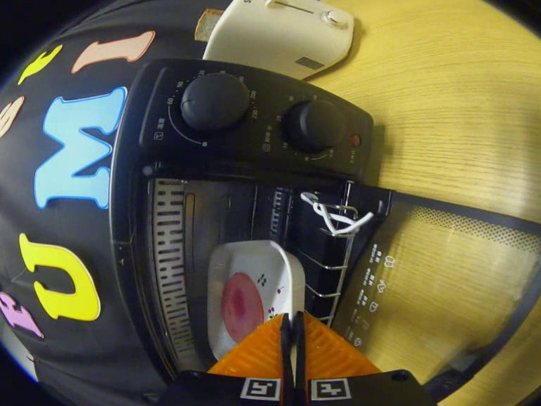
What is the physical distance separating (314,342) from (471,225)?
0.122 meters

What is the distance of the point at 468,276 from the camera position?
9.6cm

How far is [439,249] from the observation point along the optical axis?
11.9 centimetres

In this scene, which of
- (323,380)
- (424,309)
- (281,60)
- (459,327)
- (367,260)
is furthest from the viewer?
(281,60)

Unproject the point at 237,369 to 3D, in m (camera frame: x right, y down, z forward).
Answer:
(-0.017, 0.079, 0.072)

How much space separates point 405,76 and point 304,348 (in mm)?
236

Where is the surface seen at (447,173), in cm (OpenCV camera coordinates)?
(11.6, -2.7, 12.0)

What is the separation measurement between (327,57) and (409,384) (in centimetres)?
30.0

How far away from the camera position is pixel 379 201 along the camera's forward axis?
0.133 meters

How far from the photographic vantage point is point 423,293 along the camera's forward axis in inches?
4.87

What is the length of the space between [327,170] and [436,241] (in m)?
0.093

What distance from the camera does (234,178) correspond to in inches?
5.22

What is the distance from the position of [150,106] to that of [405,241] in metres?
0.190

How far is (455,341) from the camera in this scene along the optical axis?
0.295 feet

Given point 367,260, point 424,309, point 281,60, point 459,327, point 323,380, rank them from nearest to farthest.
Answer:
point 323,380 → point 459,327 → point 424,309 → point 367,260 → point 281,60

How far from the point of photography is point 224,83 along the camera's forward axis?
0.105 metres

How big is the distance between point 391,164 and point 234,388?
190mm

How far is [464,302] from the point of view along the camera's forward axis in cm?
9.4

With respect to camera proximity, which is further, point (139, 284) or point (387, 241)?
point (387, 241)

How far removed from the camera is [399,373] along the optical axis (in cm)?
4.9

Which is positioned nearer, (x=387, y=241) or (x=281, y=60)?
(x=387, y=241)

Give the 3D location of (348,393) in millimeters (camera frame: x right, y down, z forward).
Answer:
(22, 68, 44)

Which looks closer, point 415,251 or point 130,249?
point 130,249
